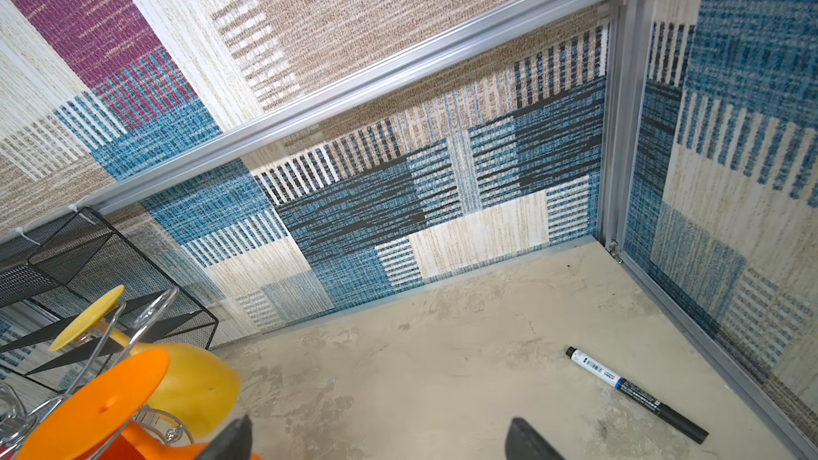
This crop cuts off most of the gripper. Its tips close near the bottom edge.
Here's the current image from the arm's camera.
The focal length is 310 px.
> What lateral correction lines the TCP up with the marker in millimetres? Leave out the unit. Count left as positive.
-315
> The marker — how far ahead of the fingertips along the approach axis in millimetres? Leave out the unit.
187
